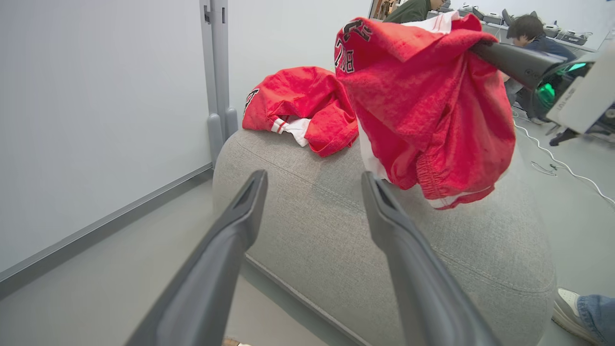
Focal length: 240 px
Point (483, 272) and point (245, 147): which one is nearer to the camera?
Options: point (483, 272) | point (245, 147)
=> point (483, 272)
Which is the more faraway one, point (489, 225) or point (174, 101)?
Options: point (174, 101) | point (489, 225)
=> point (174, 101)
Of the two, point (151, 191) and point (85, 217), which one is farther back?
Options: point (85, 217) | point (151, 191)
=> point (151, 191)
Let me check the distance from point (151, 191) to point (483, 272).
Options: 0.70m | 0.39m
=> 0.70m
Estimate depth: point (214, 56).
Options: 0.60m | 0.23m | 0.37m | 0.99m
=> 0.60m
